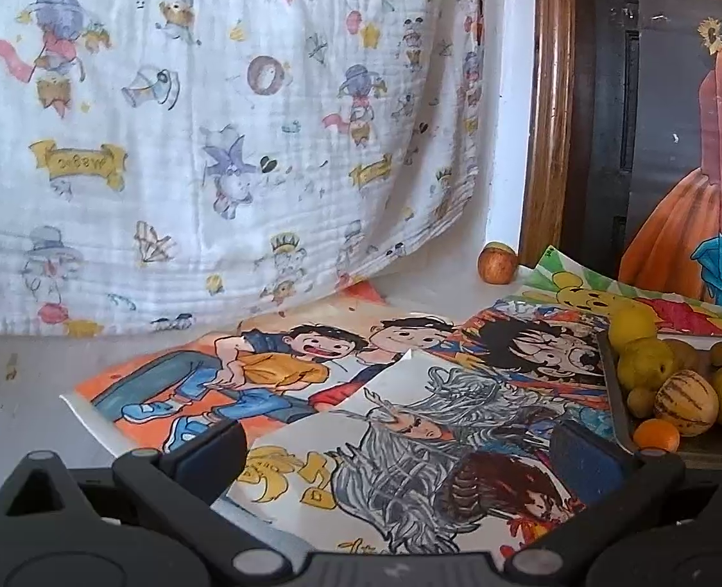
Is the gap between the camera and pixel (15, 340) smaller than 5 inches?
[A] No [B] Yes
A
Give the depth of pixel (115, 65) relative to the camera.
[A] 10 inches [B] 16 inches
A
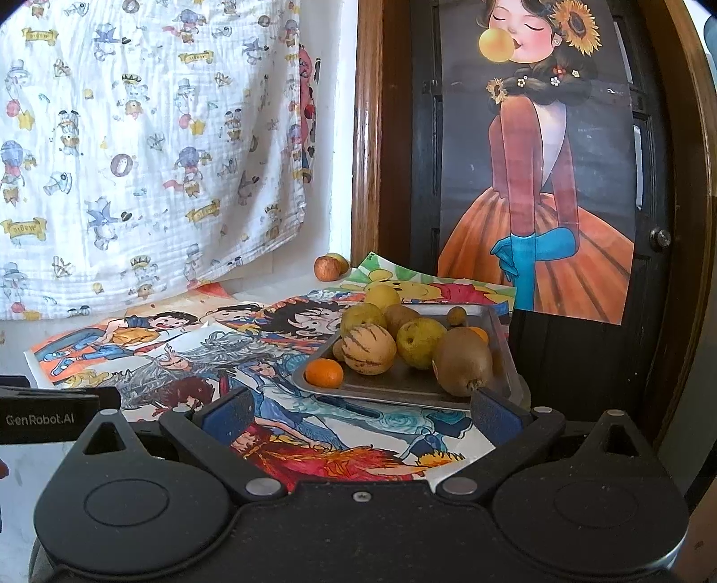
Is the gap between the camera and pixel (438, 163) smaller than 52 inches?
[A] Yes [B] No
A
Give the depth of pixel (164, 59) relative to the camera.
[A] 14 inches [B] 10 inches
A
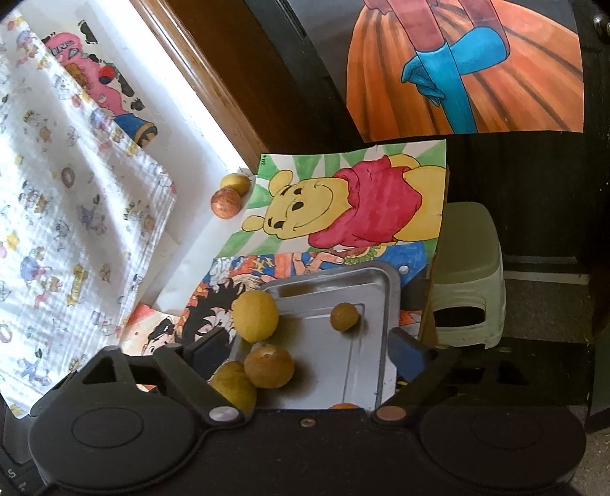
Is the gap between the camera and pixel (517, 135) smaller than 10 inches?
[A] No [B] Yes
A
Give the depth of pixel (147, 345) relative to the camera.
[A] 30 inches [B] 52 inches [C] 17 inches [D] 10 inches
C
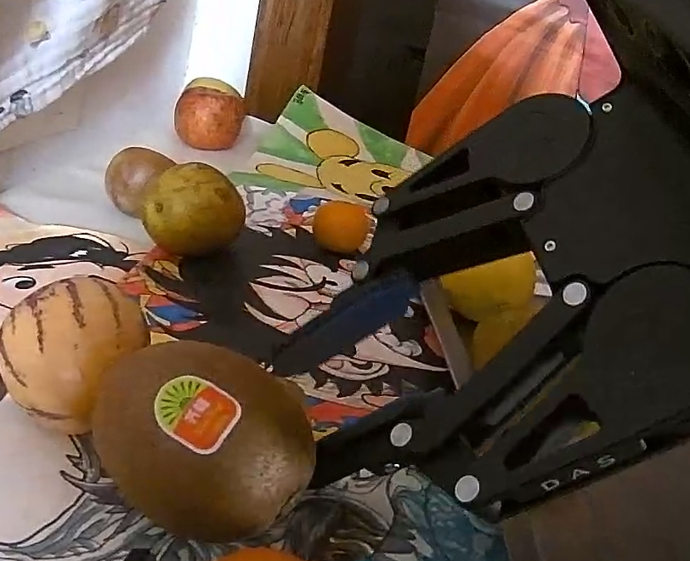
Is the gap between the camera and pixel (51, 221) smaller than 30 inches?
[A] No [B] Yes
B
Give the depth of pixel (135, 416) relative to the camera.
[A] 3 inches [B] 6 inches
B
